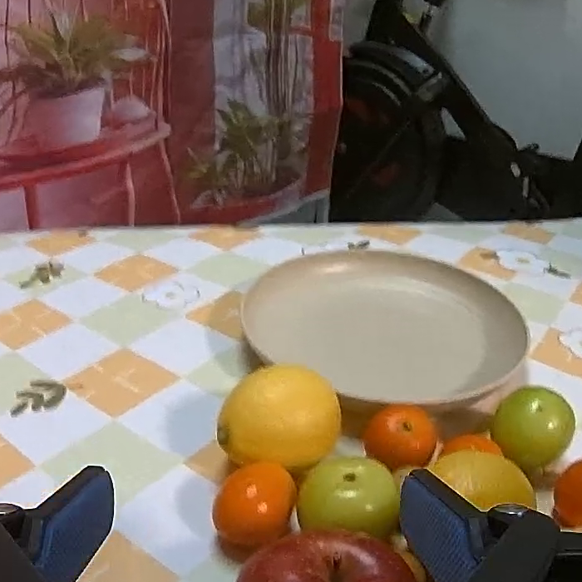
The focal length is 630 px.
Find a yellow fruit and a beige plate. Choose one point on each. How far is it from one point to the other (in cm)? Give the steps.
Yellow fruit: at (283, 414), depth: about 29.3 cm
Beige plate: at (393, 327), depth: about 43.8 cm
Offset across the image: about 9.6 cm
Depth offset = 43.8 - 29.3 = 14.5 cm
Distance = sqrt(offset across the image^2 + depth offset^2) = sqrt(9.6^2 + 14.5^2) = 17.4 cm
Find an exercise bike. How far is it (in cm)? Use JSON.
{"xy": [393, 166], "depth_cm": 148.4}
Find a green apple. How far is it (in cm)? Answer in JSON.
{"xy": [347, 492], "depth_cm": 26.0}
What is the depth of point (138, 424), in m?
0.356
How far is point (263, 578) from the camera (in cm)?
20.3
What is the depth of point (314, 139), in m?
1.398
